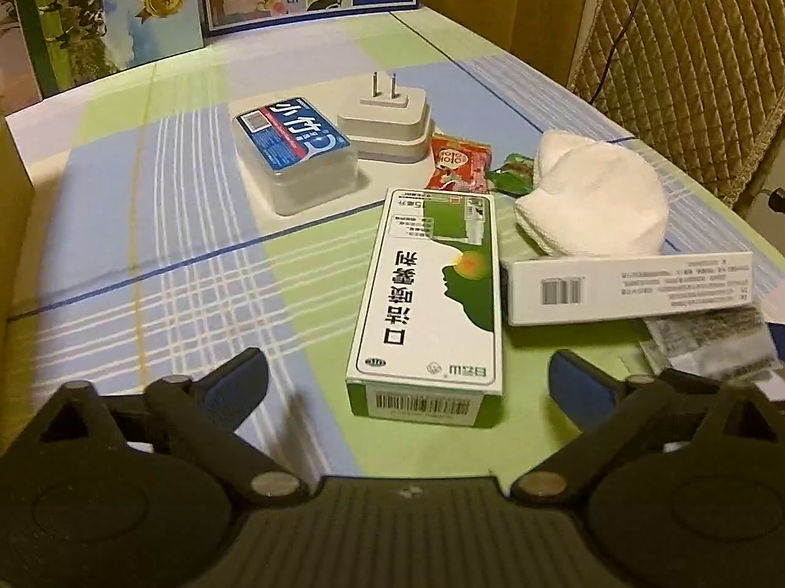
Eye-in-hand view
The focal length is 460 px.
<question>need width of the green-and-white box @ (426, 355)
I need it in millimetres. Tell me briefly.</question>
<answer>Approximately 55 millimetres.</answer>
<question>Next, the distance between the cardboard box @ (542, 289) and the green-and-white box @ (426, 355). I need it in millimetres. Tell me briefly.</question>
<answer>I'd say 56 millimetres.</answer>
